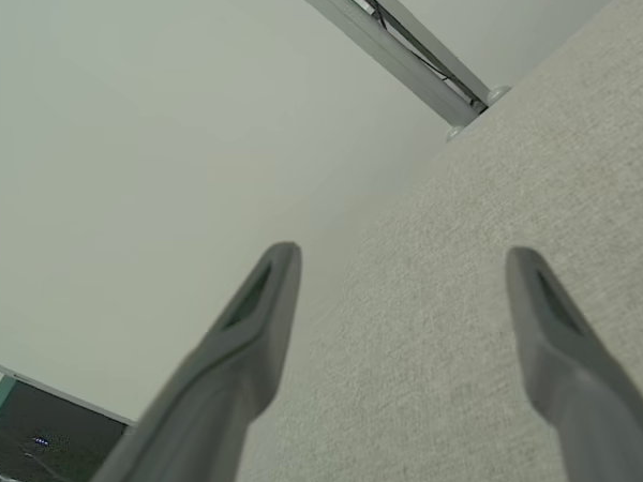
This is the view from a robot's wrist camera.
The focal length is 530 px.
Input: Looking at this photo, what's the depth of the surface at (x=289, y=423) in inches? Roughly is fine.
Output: 14 in
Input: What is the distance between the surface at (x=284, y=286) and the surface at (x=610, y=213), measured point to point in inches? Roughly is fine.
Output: 7 in
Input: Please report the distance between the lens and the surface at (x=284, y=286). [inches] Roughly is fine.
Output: 4 in
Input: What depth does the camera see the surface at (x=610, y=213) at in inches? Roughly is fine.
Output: 8 in
